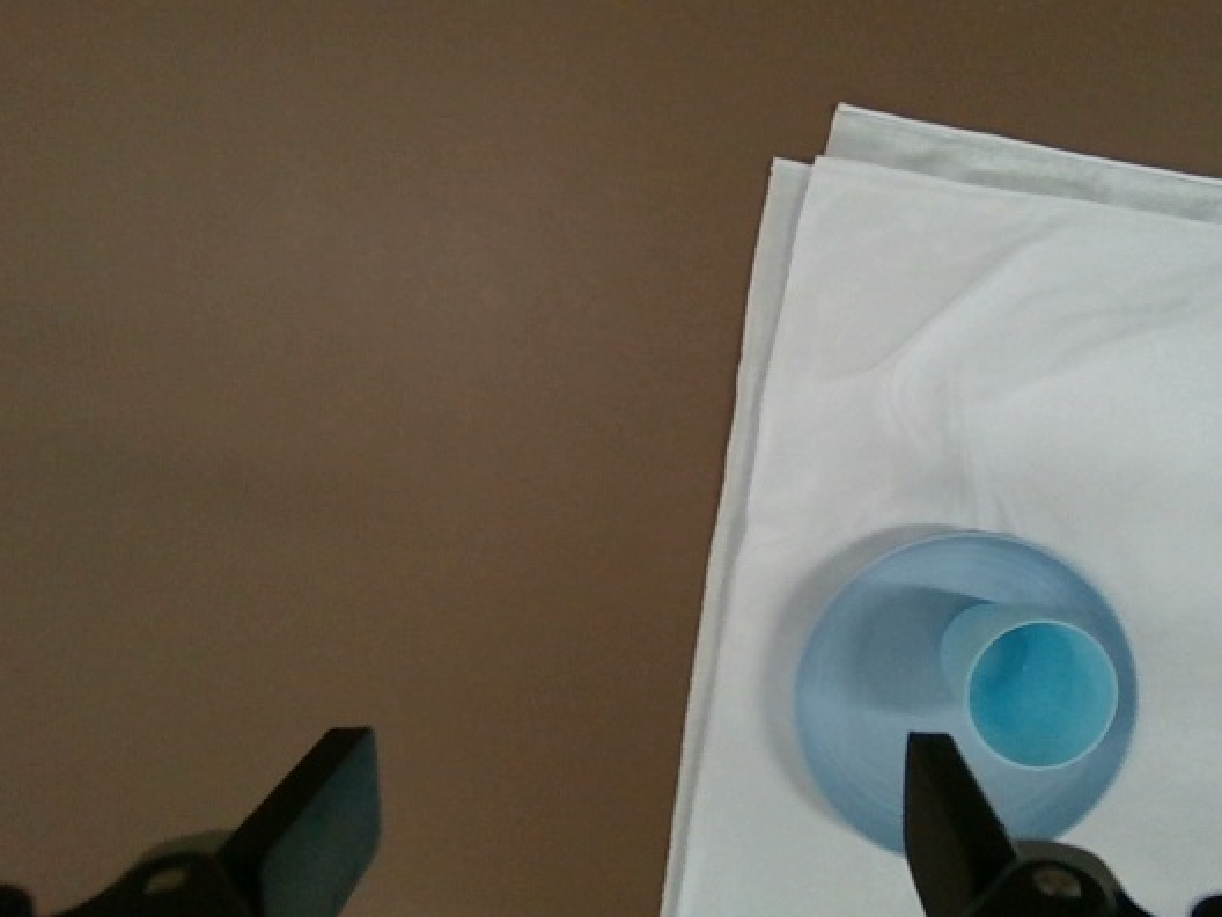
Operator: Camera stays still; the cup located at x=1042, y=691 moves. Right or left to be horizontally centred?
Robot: left
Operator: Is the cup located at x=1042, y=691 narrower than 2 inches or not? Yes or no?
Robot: no
